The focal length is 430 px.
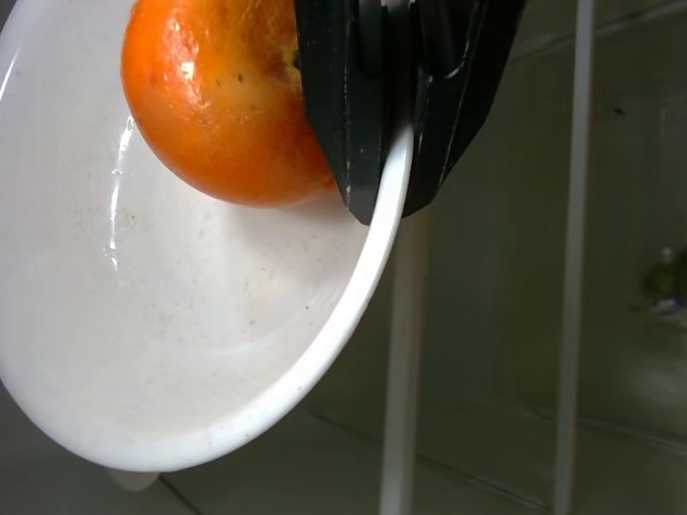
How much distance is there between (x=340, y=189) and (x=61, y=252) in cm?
13.3

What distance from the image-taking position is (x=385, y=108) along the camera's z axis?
6.9 centimetres

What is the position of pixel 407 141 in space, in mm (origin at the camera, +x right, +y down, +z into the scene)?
(11, -20, 74)

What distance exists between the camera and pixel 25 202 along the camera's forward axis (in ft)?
0.529

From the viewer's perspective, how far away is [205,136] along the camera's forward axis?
0.313ft

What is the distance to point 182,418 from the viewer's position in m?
0.114

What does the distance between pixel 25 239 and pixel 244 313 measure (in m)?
0.090

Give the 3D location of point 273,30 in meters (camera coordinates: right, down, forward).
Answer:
(-0.014, -0.046, 0.088)

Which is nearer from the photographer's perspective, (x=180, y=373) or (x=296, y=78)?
(x=296, y=78)

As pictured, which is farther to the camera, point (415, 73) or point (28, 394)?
point (28, 394)

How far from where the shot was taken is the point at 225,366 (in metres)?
0.129

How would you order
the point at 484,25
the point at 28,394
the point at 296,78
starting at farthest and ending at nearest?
1. the point at 28,394
2. the point at 296,78
3. the point at 484,25

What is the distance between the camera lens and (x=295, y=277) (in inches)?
5.20

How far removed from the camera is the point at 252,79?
91mm

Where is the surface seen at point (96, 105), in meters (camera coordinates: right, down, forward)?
(-0.096, -0.059, 0.169)

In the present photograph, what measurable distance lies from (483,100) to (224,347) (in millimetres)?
105

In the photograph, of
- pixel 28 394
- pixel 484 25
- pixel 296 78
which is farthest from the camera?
pixel 28 394

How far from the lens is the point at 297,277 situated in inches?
5.18

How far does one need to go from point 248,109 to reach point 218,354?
7.8cm

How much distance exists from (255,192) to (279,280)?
0.040 meters

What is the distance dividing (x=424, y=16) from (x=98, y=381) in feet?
0.446

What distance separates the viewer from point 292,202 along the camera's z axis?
111mm

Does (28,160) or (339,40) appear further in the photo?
(28,160)
